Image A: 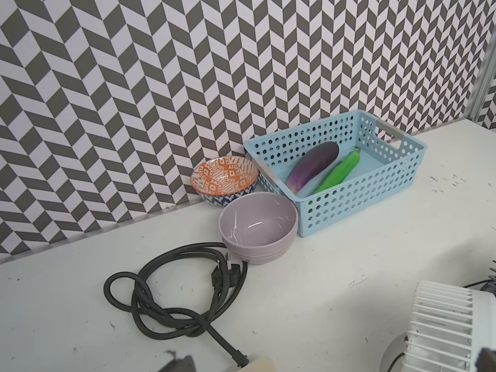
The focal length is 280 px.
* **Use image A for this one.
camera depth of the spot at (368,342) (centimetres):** 30
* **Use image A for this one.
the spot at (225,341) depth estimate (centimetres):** 31
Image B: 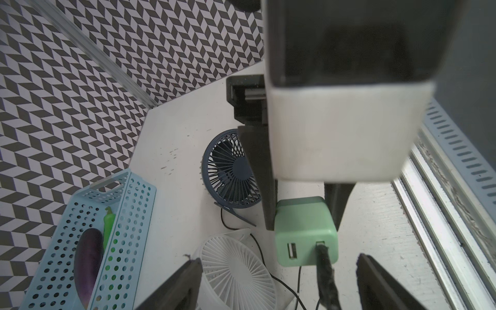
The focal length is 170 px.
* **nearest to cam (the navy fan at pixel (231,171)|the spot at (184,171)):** navy fan at pixel (231,171)
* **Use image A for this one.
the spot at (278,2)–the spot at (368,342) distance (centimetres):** 49
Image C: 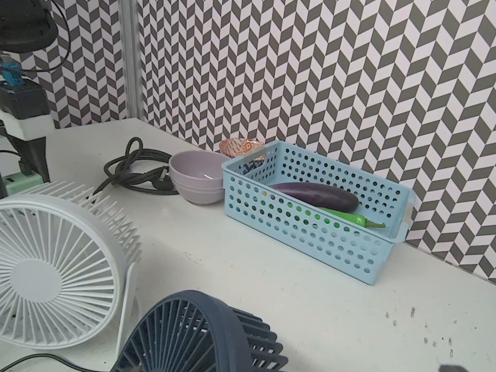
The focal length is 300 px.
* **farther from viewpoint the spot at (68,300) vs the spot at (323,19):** spot at (323,19)
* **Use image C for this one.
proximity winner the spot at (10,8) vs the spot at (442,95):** spot at (10,8)
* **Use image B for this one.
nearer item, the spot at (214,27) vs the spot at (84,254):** spot at (84,254)
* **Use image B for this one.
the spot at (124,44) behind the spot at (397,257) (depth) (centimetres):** 33
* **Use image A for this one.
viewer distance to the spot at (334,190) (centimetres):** 41
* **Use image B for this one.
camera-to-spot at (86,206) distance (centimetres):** 44
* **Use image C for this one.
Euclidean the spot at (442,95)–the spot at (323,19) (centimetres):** 23
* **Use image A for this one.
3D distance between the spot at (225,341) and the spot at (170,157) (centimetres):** 32
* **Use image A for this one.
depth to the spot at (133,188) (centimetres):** 53
